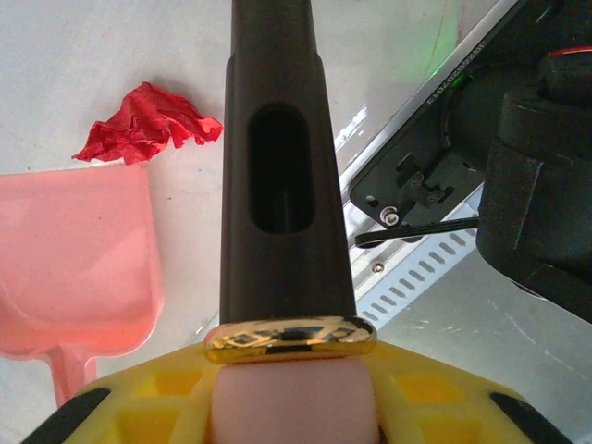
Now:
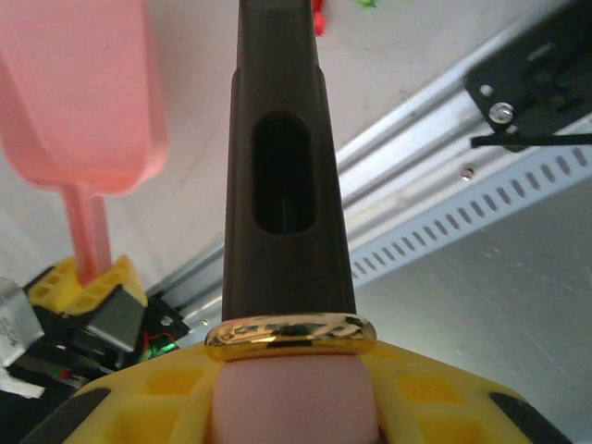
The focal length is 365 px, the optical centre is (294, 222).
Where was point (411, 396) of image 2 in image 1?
on the gripper
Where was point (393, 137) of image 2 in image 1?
hidden
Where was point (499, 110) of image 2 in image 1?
[388, 214]
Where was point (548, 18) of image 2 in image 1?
[402, 131]
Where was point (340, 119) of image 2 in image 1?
hidden
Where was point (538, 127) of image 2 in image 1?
[426, 217]
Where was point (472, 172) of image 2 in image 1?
[381, 266]
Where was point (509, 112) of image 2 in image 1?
[396, 214]
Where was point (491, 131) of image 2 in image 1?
[387, 228]
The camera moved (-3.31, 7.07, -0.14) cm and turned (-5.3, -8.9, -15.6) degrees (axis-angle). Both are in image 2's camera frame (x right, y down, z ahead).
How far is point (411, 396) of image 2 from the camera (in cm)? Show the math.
In image 1: it moves with the camera, so can't triangulate
Estimated depth: about 7.3 cm
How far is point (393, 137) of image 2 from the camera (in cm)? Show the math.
In image 1: hidden, so can't triangulate
Estimated depth: about 28.2 cm
